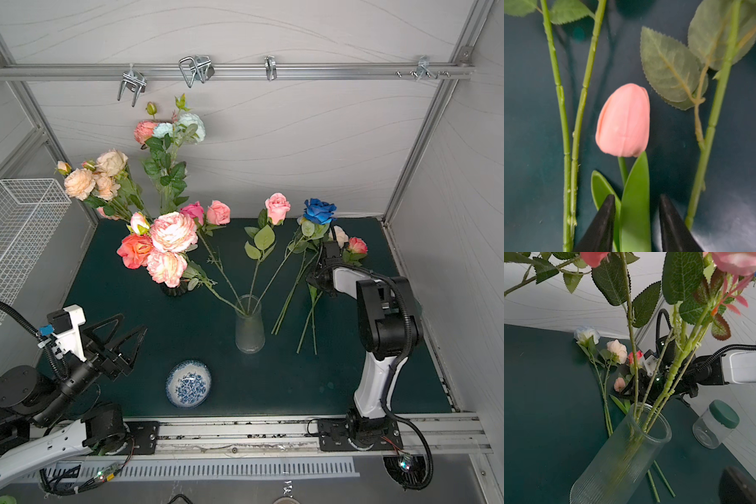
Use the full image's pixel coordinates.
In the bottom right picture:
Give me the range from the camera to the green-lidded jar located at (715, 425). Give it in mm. approximately 690 millimetres
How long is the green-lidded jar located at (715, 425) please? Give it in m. approximately 0.131 metres
